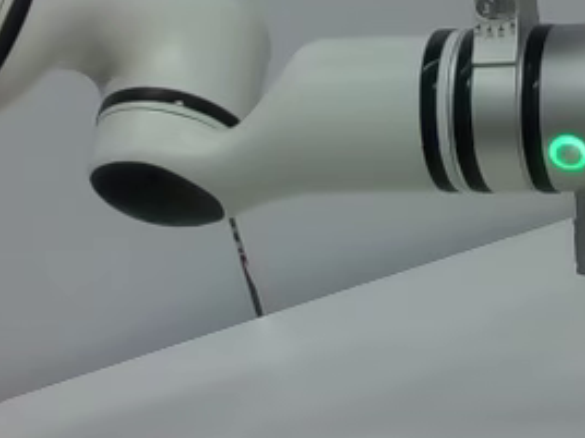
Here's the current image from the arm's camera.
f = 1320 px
- d(the surface at (452, 380), the surface at (127, 351)) (millimetres): 277
- farther-by the surface at (343, 266) vs the surface at (378, 164) (millimetres): 454
- depth at the surface at (459, 380) (millimetres): 703
- Distance (the surface at (459, 380), the surface at (343, 266)) (millimetres): 246
- deeper of the surface at (199, 434) and the surface at (127, 351): surface at (127, 351)
- distance from the surface at (297, 92) to the surface at (199, 434) (millimetres): 299
- the surface at (297, 92) depth value (millimetres): 491
- camera range to the surface at (452, 380) (millimetres): 706
